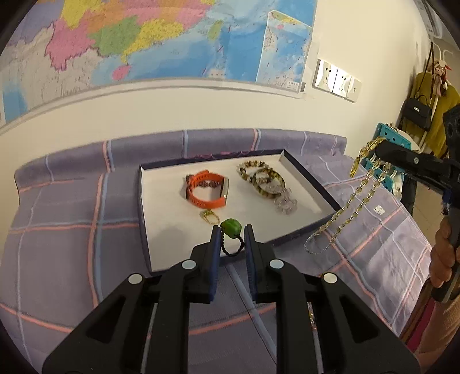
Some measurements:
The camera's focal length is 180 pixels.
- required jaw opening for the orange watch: 61 mm.
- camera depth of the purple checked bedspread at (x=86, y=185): 238 mm.
